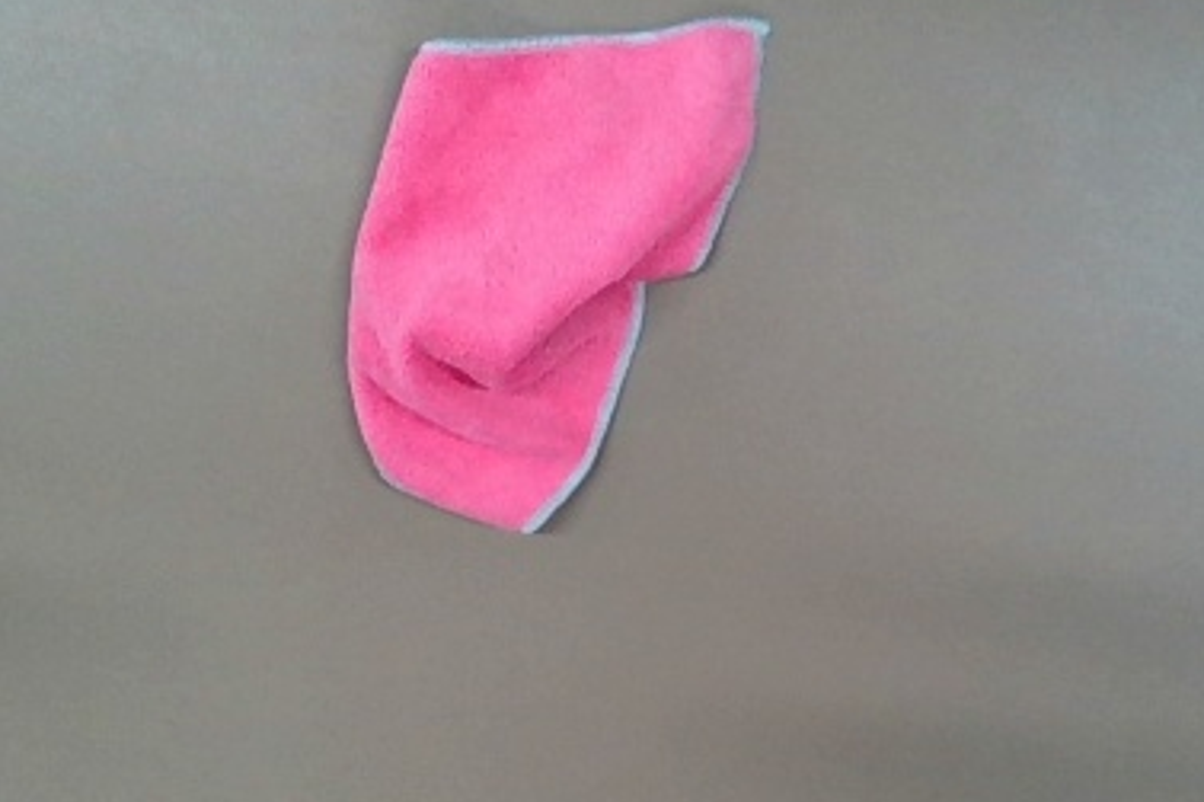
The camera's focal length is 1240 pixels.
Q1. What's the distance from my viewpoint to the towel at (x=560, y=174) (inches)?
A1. 21.2

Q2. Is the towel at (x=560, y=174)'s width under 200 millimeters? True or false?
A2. true

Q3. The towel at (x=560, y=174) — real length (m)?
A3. 0.220

